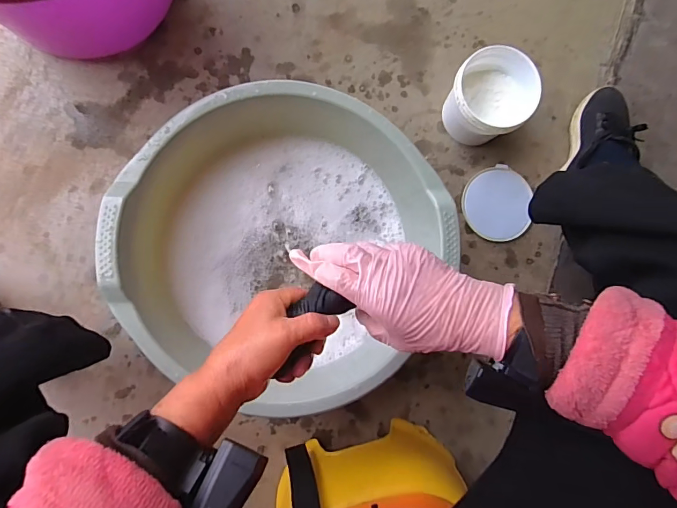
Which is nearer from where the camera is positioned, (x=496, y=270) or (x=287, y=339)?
(x=287, y=339)

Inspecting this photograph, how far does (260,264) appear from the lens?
62.9cm

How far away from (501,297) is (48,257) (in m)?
0.680

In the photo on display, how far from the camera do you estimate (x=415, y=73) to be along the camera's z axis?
2.425ft

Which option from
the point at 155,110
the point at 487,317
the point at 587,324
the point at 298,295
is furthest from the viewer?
the point at 155,110

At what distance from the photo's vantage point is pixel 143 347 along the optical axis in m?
0.495

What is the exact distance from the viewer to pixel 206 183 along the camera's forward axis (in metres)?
0.607

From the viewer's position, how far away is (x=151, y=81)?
27.70 inches

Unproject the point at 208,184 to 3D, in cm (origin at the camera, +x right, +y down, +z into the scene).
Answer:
(-18.6, -10.1, 60.8)

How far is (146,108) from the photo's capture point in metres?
0.702

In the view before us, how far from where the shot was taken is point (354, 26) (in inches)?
29.03

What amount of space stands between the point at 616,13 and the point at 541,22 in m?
0.153

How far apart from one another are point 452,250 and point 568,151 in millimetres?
396

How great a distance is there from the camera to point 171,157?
0.544m

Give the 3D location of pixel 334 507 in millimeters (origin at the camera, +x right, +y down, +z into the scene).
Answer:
(-4, 304, 509)

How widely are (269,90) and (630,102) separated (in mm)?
689

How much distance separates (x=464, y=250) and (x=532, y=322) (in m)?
0.427

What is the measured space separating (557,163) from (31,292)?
90.4 centimetres

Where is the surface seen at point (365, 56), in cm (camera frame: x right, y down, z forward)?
(5.0, -35.1, 73.5)

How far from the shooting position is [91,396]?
0.664 metres

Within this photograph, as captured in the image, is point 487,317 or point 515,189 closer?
point 487,317

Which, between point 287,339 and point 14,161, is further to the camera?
point 14,161

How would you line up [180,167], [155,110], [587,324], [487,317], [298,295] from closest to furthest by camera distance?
[587,324]
[487,317]
[298,295]
[180,167]
[155,110]
